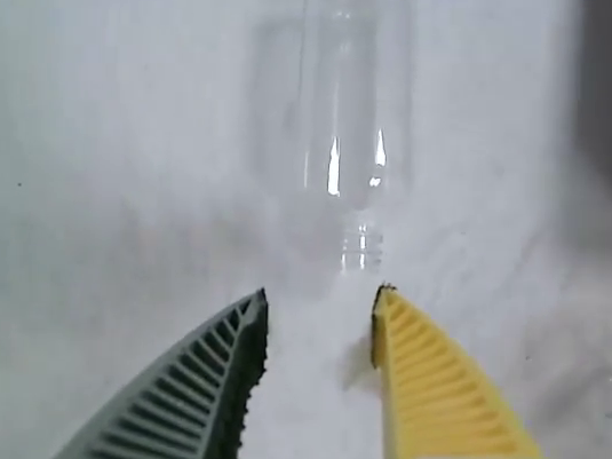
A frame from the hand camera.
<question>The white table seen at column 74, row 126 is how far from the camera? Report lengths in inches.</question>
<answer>7.9 inches.</answer>
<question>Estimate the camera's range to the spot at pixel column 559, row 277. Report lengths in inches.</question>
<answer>7.7 inches.</answer>
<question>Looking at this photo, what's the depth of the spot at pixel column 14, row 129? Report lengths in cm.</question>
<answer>19.8 centimeters.</answer>
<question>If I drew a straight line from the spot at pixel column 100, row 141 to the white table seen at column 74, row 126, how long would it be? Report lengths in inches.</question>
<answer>0.5 inches.</answer>
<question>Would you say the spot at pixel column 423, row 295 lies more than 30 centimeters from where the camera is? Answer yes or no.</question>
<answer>No.</answer>
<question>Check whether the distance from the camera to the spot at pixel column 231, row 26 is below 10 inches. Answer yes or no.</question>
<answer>Yes.</answer>
